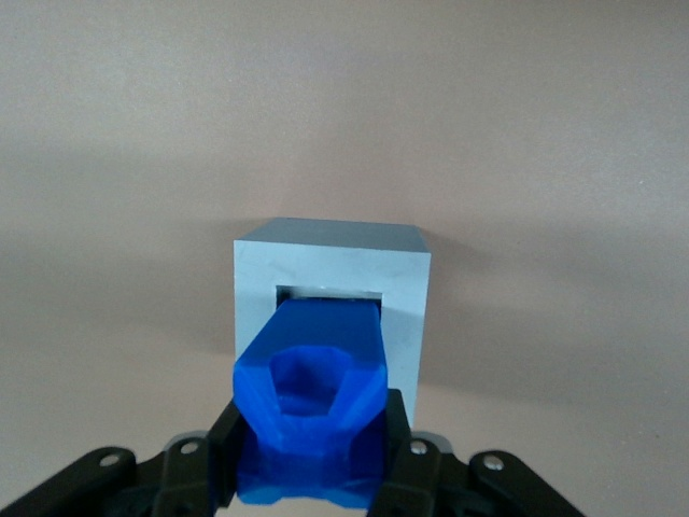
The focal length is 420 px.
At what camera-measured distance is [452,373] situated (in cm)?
28.0

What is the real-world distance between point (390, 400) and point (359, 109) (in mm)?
174

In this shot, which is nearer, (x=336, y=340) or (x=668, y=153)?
(x=336, y=340)

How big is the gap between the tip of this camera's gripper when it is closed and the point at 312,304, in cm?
4.4

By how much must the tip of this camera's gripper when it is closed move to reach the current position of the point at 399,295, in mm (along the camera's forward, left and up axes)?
(36, -33, 37)

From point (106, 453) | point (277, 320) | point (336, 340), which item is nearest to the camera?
point (106, 453)

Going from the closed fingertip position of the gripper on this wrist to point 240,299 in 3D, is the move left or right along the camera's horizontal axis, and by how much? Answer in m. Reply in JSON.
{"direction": "left", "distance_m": 0.040}

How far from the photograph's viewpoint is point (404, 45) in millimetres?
237

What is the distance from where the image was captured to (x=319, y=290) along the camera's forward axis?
194 millimetres

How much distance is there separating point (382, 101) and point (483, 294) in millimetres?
136

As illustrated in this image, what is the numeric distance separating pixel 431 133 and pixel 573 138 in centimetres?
8.4

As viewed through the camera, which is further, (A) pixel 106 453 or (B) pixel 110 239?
(B) pixel 110 239

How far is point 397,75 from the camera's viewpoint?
0.791 feet

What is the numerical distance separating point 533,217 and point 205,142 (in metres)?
0.208

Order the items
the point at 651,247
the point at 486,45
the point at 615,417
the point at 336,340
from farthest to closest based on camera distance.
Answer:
1. the point at 615,417
2. the point at 651,247
3. the point at 486,45
4. the point at 336,340

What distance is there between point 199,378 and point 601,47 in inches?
12.82

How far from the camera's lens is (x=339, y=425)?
11.2 centimetres

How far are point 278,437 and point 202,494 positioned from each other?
3.1 cm

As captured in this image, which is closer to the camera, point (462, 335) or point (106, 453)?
point (106, 453)

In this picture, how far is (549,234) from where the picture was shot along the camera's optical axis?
0.843ft

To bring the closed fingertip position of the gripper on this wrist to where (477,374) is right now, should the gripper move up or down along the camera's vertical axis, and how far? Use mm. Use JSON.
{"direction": "down", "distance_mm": 24}

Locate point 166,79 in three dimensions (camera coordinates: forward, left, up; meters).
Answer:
(0.247, 0.110, 0.108)

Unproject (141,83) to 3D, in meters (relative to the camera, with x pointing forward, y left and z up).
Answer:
(0.249, 0.126, 0.106)

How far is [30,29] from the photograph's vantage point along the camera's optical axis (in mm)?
245

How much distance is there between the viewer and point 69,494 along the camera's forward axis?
87 mm

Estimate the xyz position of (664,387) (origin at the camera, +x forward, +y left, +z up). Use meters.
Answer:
(0.274, -0.211, -0.086)

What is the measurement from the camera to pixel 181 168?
10.19 inches
